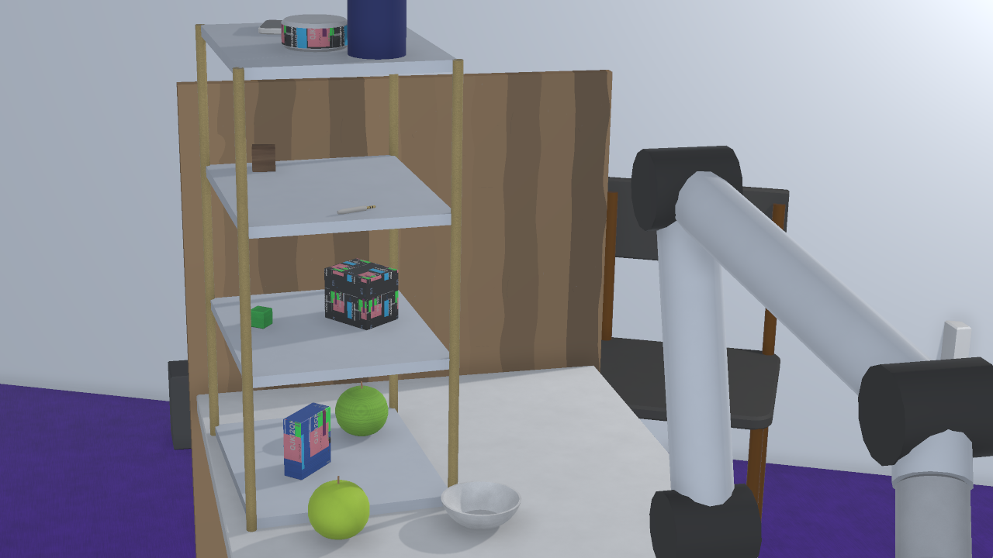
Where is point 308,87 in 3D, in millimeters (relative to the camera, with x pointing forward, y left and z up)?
(2444, 279, 284)

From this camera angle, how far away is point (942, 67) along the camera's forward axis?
3.955 meters

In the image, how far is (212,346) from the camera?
2356mm

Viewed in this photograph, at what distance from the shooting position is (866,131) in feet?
13.246

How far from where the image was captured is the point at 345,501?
206.1 centimetres

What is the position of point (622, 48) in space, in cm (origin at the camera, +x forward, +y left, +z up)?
(410.3, -31.4, 57.5)

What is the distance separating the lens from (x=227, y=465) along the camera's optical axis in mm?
2294

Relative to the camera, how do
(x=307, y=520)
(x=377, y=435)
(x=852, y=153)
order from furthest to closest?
(x=852, y=153) > (x=377, y=435) > (x=307, y=520)

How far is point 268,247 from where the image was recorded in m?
2.503

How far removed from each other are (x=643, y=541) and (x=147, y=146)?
269.7 centimetres

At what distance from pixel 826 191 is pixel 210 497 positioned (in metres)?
2.045

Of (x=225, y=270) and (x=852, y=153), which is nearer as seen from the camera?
(x=225, y=270)

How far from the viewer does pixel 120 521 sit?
12.977 ft

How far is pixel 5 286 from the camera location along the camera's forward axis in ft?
15.342

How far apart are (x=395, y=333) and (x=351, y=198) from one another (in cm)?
20.4

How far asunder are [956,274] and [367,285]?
230.5 cm

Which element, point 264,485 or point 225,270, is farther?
point 225,270
